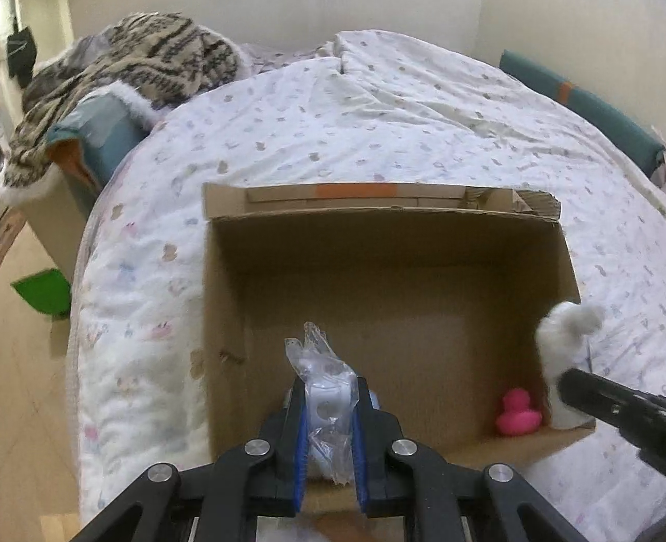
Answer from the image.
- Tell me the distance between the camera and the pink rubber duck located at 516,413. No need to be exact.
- around 23 cm
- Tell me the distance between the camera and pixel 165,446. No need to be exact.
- around 23 cm
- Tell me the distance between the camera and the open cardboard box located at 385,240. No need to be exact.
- around 25 cm
